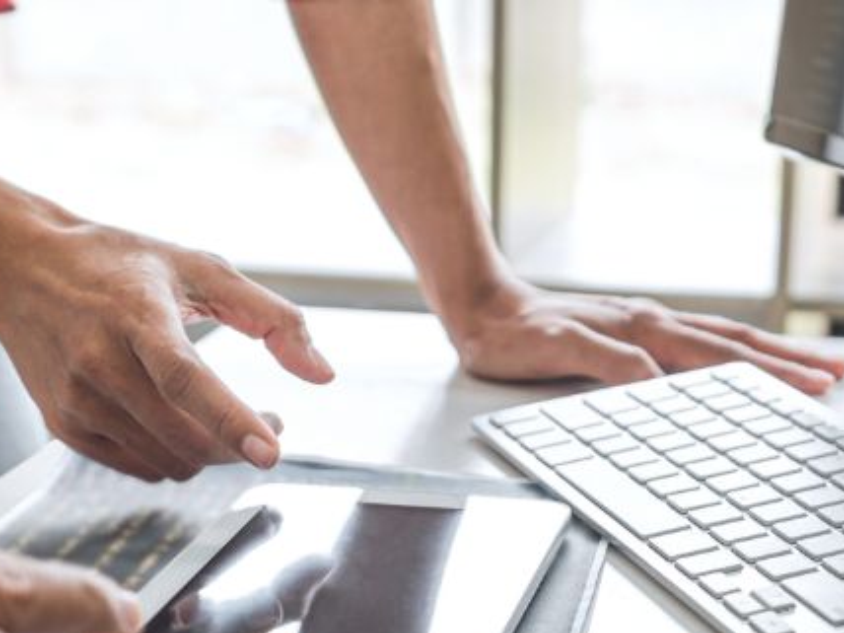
What's the distance to the tablet from the camera position?

93.3 cm

What's the distance to the white keyboard at (787, 517) from the camera position?

99.8 cm

What's the distance to the keyboard key at (622, 497) from the camera position?

103.8 cm

What's the distance to the surface at (754, 424) from the camera position?

109.6 cm

What's the distance to the surface at (764, 464) from the camera position?

105.1 cm

What's the distance to the surface at (326, 604) from the camera position?

93.0 cm

Compute the depth of the surface at (334, 413) in camera coordinates.

118.7 cm

